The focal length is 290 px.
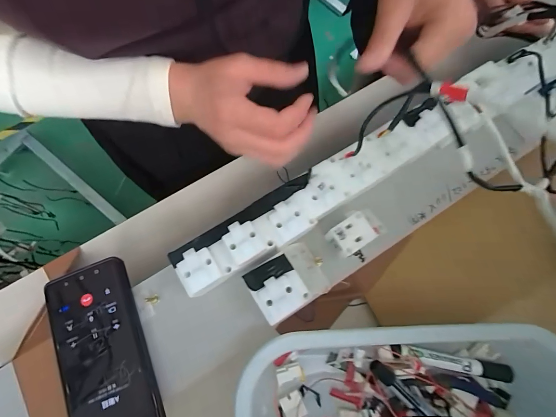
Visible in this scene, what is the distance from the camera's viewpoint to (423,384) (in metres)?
0.32

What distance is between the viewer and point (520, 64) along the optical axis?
13.05 inches

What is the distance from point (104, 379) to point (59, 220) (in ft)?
3.90

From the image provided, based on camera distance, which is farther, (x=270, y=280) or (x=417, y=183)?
(x=417, y=183)

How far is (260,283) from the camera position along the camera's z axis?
0.847ft

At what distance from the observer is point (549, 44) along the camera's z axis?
0.34 meters

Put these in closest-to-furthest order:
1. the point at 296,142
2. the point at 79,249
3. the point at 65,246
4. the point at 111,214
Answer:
the point at 296,142
the point at 79,249
the point at 65,246
the point at 111,214

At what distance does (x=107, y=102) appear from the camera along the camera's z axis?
0.28 metres

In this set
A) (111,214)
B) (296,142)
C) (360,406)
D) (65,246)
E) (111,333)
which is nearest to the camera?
(296,142)

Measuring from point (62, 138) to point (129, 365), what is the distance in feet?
4.90

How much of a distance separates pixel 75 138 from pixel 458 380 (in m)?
1.68

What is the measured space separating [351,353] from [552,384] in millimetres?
194

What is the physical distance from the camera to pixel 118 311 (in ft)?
0.91

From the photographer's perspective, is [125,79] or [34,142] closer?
[125,79]

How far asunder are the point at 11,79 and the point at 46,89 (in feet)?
0.08

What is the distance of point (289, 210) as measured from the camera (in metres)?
0.27

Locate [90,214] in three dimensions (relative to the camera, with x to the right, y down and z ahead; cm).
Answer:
(-86.6, 2.6, 133.3)

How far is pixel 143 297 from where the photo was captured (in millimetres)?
292

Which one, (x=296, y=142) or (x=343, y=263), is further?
(x=343, y=263)

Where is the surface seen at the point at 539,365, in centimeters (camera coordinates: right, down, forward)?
(26.4, 15.9, 29.1)

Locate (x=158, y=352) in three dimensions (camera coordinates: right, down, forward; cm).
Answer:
(-11.6, 13.9, 28.0)

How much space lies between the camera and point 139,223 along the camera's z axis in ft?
1.25

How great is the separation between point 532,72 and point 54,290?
544 millimetres
